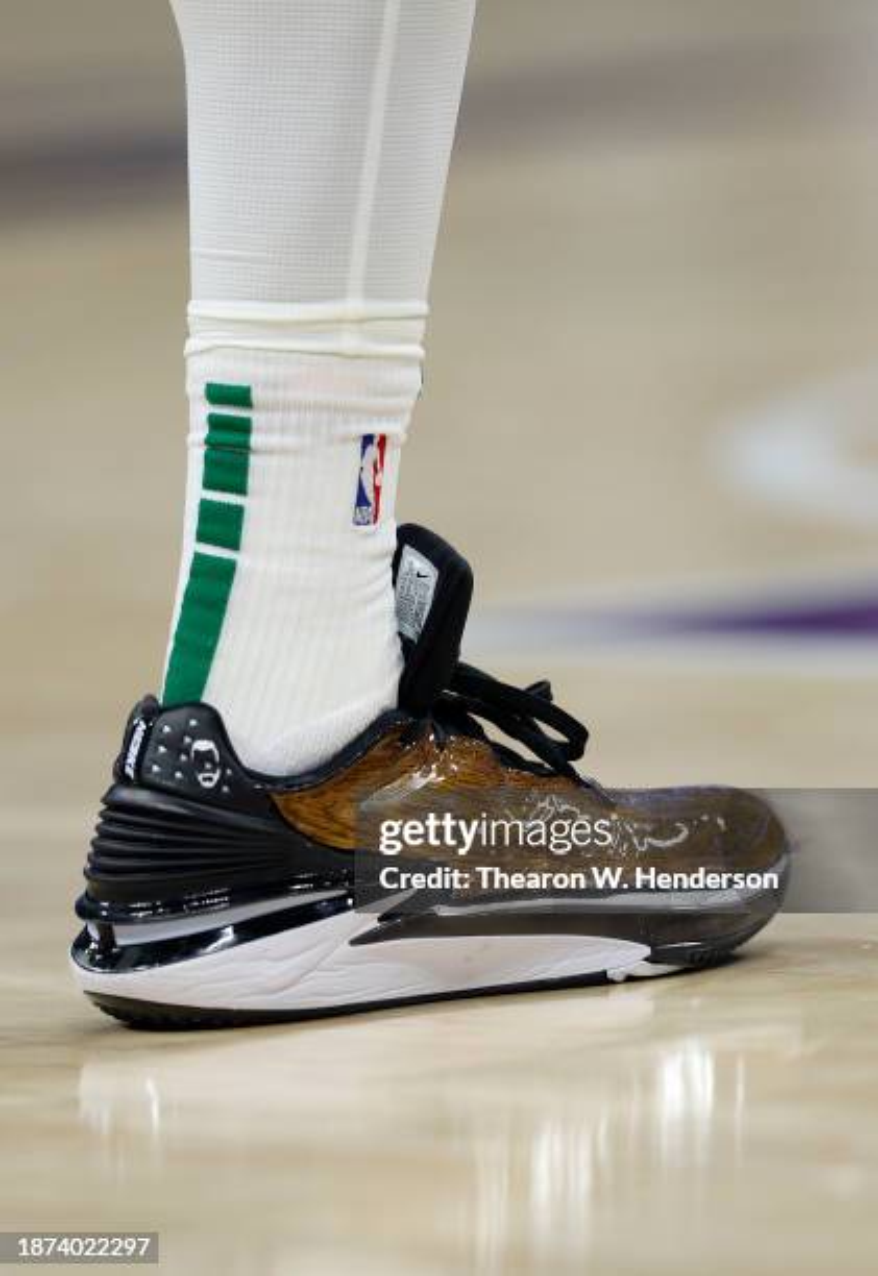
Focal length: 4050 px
Along its longest axis, how long is the shoe outsole? A rough figure will do. Answer: ~0.3 metres
Checking: how far is the shoe tongue from my camera right now? A rough figure will do. Answer: ~1.8 metres
Work out how long the basketball shoe is. A rough figure will do. Answer: ~0.3 metres
